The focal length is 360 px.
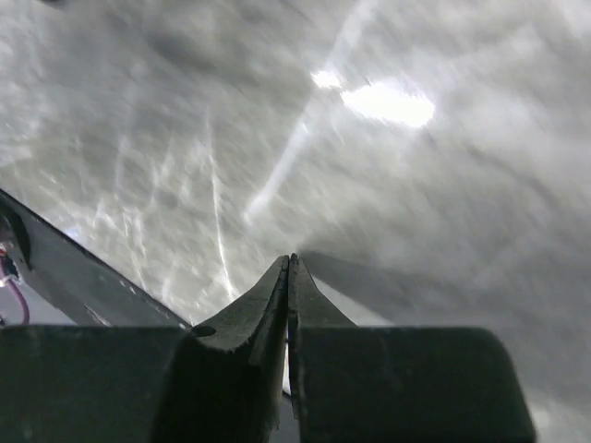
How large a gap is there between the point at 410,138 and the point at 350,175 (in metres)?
0.024

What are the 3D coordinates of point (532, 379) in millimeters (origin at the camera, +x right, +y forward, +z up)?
(75, 117, -52)

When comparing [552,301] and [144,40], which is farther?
[144,40]

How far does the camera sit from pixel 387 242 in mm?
125

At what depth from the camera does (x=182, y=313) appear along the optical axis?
238 millimetres

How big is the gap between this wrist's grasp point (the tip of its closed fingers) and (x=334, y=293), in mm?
22

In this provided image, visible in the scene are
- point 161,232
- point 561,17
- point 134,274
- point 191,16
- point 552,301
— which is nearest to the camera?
point 561,17

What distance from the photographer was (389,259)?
0.420ft

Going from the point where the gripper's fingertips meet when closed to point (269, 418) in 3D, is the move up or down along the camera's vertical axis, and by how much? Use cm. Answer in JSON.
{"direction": "down", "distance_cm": 2.4}

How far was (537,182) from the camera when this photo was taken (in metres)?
0.092

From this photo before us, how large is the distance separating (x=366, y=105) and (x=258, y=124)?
0.143ft

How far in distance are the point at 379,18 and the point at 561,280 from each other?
8.7 cm

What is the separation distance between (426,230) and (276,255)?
0.226ft

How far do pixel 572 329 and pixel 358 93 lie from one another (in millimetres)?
92

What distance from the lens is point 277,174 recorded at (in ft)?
0.458

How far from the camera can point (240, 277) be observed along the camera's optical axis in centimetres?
18.3

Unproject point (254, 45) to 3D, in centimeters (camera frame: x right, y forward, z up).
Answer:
(-1.6, 12.1, 5.8)

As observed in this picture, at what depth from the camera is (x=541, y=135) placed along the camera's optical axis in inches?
3.44

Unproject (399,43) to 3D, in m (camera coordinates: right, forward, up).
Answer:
(0.026, 0.096, 0.047)

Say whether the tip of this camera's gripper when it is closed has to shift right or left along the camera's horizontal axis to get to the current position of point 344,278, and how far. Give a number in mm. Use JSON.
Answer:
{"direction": "right", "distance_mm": 22}

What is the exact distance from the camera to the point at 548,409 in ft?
0.390

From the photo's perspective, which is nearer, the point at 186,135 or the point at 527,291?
the point at 527,291

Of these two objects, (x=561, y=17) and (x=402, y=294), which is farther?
(x=402, y=294)

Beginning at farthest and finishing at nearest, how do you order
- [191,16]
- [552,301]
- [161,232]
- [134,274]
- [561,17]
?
[134,274] → [161,232] → [191,16] → [552,301] → [561,17]

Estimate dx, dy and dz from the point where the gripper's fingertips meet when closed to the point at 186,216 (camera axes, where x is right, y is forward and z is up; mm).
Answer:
(-54, 36, 20)

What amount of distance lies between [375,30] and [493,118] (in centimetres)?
3.9

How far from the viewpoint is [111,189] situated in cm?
21.8
